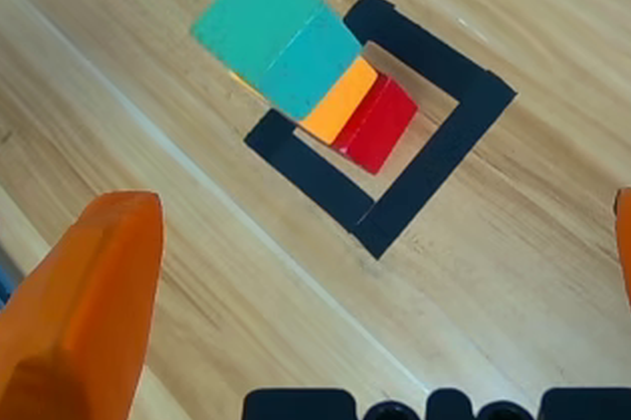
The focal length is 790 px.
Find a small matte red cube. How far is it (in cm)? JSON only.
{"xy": [366, 141], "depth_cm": 36.2}
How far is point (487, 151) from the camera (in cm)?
36.7
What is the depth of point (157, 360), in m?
0.40
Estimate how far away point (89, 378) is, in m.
0.10
